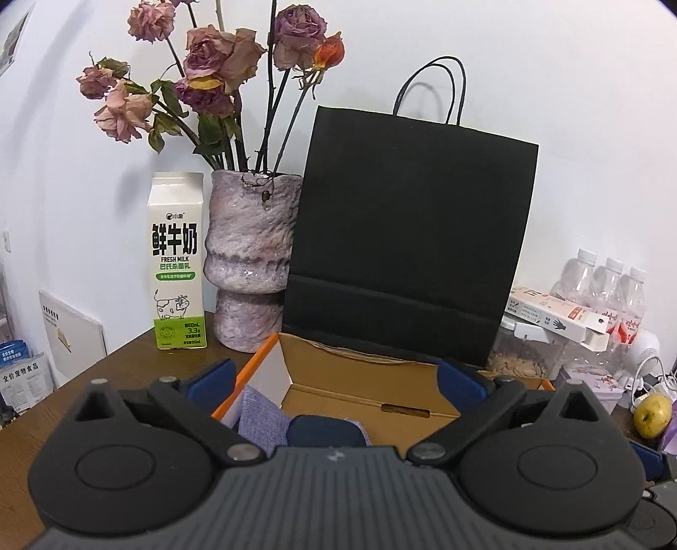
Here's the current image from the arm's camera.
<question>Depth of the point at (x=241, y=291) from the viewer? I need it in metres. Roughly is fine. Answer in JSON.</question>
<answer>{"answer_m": 0.37}</answer>
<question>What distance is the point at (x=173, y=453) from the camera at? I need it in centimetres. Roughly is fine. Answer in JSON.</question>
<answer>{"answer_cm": 5}</answer>
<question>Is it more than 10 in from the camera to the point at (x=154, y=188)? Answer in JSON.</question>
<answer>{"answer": true}</answer>
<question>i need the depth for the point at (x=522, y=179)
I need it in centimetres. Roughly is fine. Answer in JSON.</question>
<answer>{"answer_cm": 27}</answer>
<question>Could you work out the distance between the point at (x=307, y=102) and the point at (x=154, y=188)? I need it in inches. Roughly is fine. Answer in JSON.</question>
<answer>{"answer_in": 10}</answer>
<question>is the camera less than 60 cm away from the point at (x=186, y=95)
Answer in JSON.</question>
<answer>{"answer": true}</answer>
